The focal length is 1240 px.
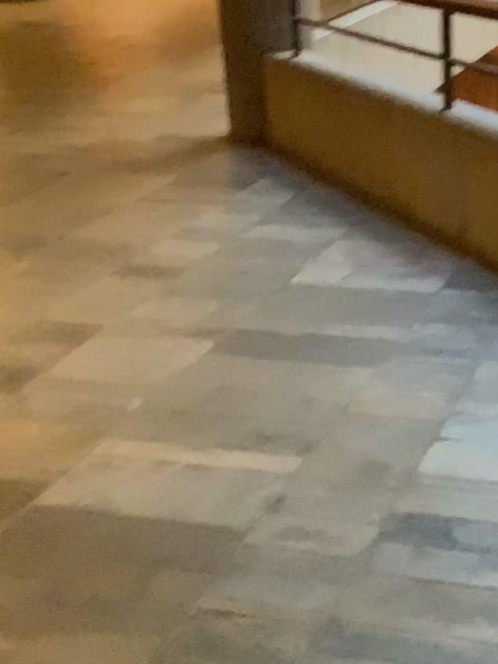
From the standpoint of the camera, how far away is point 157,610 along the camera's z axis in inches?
104

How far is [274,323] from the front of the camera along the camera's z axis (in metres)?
4.27

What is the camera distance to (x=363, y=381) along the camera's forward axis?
147 inches

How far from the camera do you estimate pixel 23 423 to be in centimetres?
363

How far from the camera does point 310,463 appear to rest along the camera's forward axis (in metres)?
3.25

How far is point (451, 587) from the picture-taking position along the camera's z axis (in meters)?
2.64

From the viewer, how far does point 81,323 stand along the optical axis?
440 cm

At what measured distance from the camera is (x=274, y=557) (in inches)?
111
